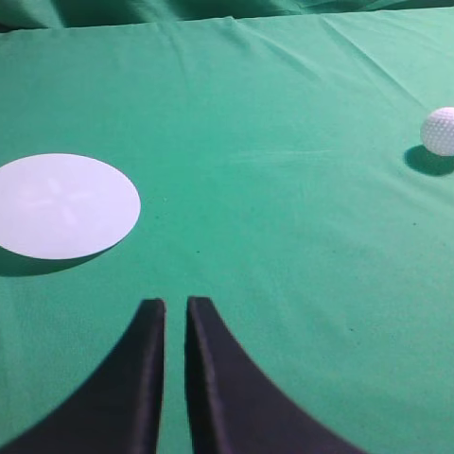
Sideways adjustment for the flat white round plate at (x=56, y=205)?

8.6 centimeters to the left.

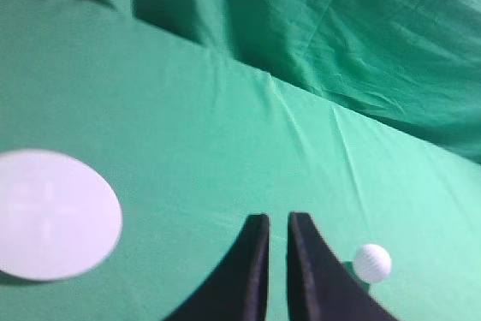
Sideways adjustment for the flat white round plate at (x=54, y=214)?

17.6 centimeters to the left.

